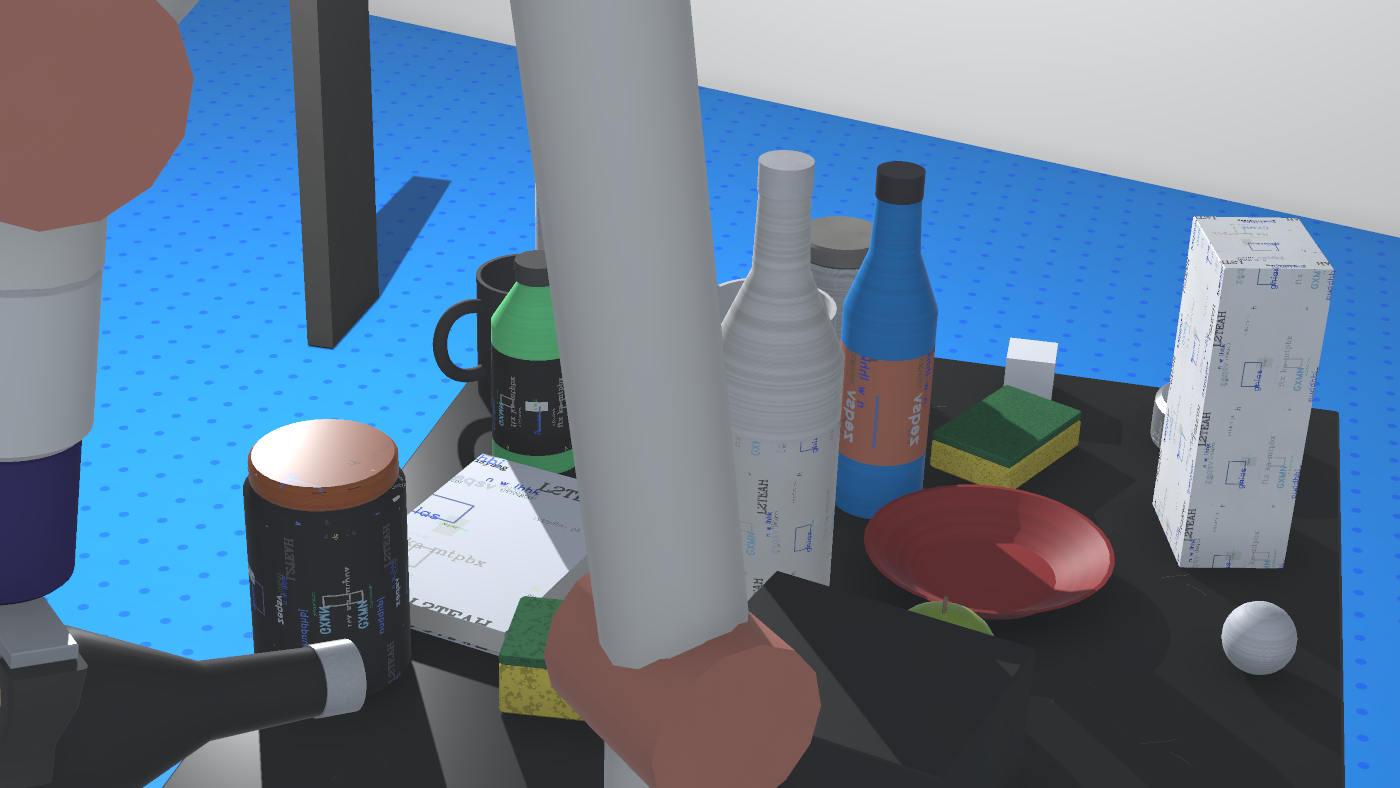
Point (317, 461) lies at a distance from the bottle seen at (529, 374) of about 0.3 m.
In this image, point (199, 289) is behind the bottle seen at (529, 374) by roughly 2.0 m.
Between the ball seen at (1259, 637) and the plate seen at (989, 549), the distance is 0.2 m.
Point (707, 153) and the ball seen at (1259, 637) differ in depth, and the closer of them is the ball seen at (1259, 637).
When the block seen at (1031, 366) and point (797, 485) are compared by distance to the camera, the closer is point (797, 485).
